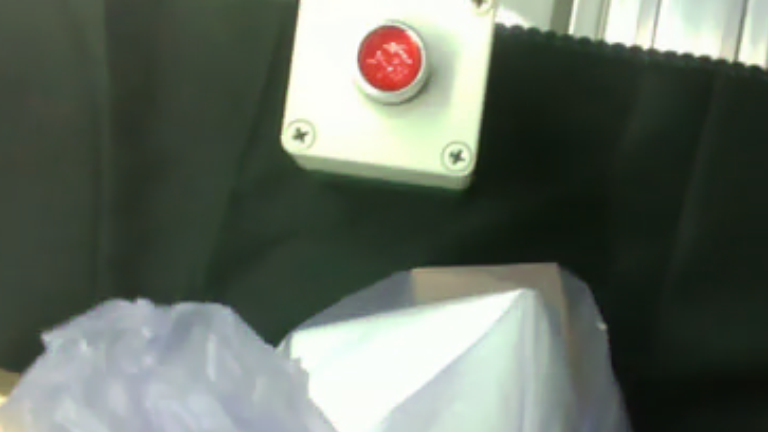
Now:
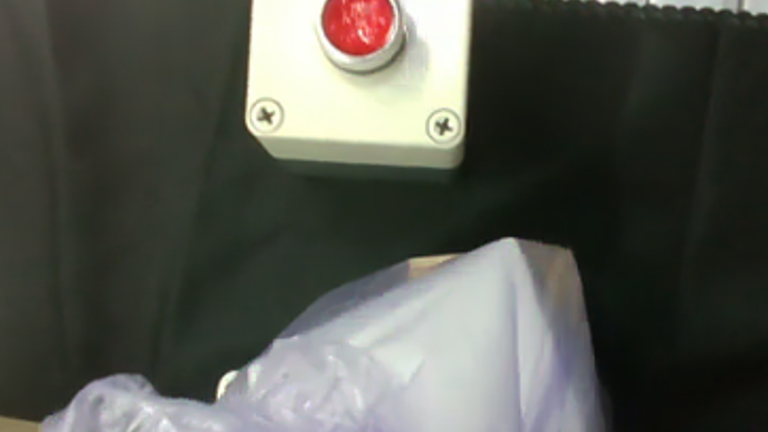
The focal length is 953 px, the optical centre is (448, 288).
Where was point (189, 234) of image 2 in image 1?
[218, 226]
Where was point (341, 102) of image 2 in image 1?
[368, 129]
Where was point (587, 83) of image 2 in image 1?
[590, 116]
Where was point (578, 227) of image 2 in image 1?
[570, 247]
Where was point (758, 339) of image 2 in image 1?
[726, 362]
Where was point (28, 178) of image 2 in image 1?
[75, 164]
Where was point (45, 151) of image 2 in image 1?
[92, 140]
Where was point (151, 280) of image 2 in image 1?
[180, 266]
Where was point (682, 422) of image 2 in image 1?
[651, 431]
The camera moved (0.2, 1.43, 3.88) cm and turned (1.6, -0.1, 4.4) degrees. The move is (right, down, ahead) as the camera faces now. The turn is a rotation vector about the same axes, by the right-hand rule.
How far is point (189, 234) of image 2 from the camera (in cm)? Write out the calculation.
Match in image 1: (218, 226)
Lens distortion: small
Without the rotation = (218, 226) rotated by (-1.6, 0.1, -4.4) degrees = (217, 270)
Disparity in y = 270 - 234 = 36 px
Pixels from centre = 270 - 288 = -18 px
Depth = (focal length × move down - pixels from centre × move ahead) / disparity = (953 × 1.43 - (-18) × 3.88) / 36 = (1362.79 - (-69.84)) / 36 = 1432.63 / 36 = 39.8 cm
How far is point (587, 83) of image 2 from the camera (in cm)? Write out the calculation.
Match in image 1: (590, 116)
Lens distortion: small
Without the rotation = (590, 116) rotated by (-1.6, 0.1, -4.4) degrees = (578, 133)
Disparity in y = 133 - 83 = 50 px
Pixels from centre = 133 - 288 = -155 px
Depth = (focal length × move down - pixels from centre × move ahead) / disparity = (953 × 1.43 - (-155) × 3.88) / 50 = (1362.79 - (-601.4)) / 50 = 1964.19 / 50 = 39.3 cm
